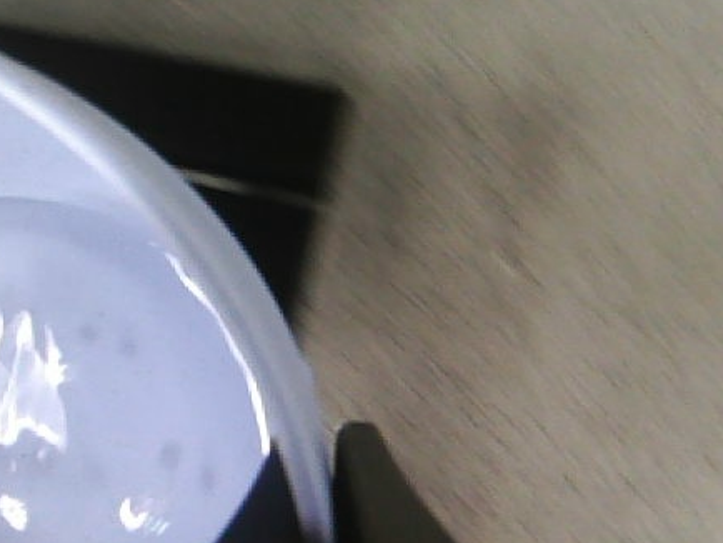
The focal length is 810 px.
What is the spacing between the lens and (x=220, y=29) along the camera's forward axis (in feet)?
1.14

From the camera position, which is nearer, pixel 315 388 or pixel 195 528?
pixel 195 528

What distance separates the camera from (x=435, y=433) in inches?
11.60

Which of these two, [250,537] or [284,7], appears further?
[284,7]

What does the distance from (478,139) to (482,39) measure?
0.04 metres

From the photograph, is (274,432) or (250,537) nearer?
(250,537)

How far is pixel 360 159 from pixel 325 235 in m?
0.03

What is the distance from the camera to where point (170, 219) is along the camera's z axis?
105 millimetres

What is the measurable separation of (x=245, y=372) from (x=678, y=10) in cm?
25.4

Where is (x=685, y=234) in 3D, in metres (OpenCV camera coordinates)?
(0.116, -0.013, 0.299)

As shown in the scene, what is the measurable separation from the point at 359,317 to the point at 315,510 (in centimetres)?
22.0

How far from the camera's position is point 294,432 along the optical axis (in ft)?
0.35

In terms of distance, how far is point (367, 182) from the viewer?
323 millimetres

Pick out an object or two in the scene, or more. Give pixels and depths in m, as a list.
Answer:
- counter (592,219): 0.306 m
- periwinkle bowl (7,303): 0.143 m

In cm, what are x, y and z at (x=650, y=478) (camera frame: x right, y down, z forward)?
(9.7, 7.0, 28.1)

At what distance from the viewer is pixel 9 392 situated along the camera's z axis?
0.15 metres

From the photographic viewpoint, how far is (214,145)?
1.097ft

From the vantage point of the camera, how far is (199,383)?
0.14 meters
